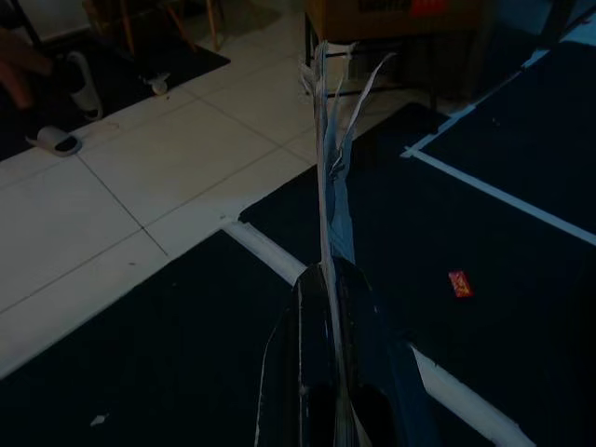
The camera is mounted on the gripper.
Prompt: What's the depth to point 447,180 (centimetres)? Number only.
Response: 111.9

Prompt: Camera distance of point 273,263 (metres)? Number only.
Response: 0.950

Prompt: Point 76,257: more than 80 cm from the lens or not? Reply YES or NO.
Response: YES

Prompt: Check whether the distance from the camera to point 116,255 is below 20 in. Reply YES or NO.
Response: NO

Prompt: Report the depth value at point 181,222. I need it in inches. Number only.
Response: 43.0

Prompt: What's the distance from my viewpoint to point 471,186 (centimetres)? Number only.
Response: 109.3

